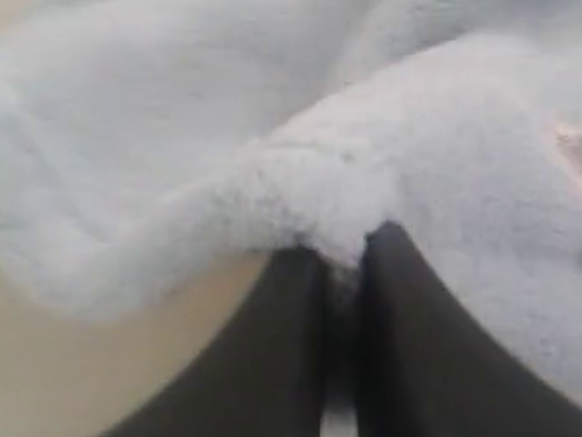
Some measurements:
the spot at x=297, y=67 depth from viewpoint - 23.0 centimeters
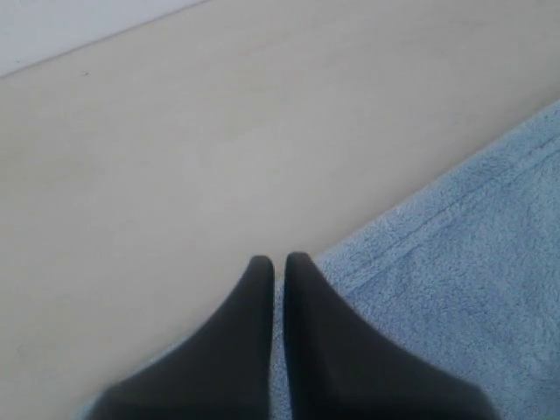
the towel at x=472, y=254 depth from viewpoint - 21.5 centimeters
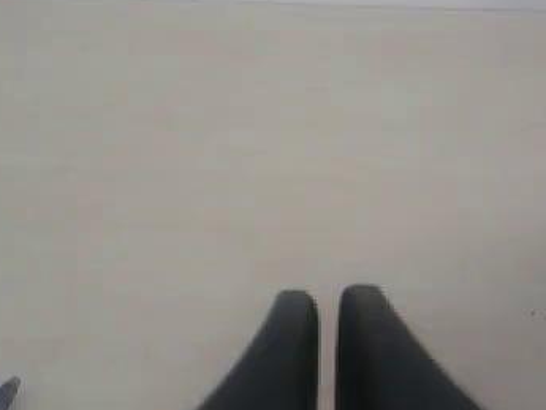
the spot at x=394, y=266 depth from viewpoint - 38.9 centimeters
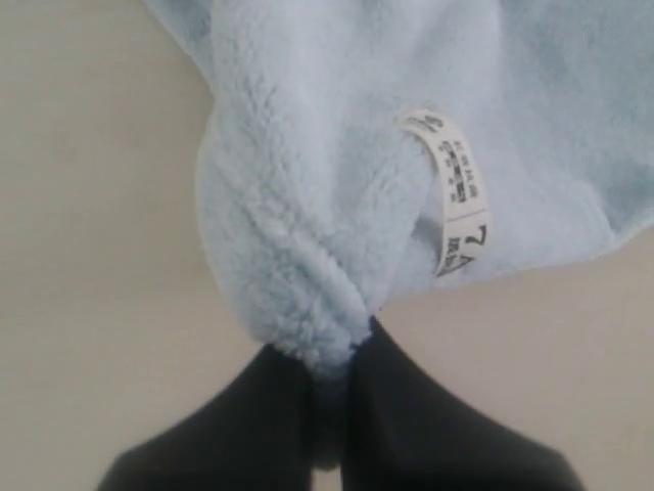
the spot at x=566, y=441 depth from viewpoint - 27.5 centimeters
